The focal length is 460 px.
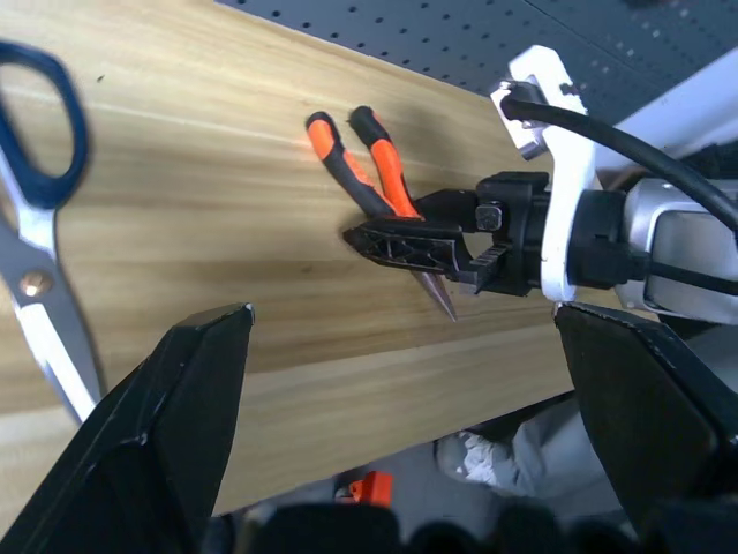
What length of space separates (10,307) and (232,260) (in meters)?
0.09

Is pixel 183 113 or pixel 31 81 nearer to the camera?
pixel 31 81

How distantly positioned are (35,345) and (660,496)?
0.20 m

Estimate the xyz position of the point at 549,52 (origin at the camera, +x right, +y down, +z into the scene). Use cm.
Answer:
(7.6, -9.6, 18.8)

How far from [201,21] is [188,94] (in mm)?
59

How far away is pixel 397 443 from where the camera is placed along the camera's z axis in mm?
245

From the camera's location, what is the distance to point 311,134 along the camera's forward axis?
28.4cm

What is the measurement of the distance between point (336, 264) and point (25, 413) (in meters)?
0.16

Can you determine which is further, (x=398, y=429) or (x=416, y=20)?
(x=416, y=20)

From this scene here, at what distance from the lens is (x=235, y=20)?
0.29m

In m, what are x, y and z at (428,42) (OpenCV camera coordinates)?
(0.048, -0.193, 0.364)

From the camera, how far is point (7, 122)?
0.613ft

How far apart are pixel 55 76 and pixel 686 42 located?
0.54m

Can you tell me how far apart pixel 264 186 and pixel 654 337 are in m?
0.22

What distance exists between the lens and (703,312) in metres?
0.18

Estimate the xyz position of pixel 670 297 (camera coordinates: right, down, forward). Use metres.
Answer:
(0.123, 0.007, 0.183)

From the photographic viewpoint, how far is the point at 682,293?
7.09 inches

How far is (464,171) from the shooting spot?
37.3 centimetres

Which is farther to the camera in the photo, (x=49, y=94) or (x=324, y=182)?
(x=324, y=182)

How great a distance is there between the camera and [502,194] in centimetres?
22.0

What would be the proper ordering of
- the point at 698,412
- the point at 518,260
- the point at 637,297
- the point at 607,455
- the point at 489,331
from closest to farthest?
the point at 698,412
the point at 607,455
the point at 637,297
the point at 518,260
the point at 489,331

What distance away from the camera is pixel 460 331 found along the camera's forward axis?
302mm

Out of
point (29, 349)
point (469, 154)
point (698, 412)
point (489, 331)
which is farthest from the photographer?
point (469, 154)
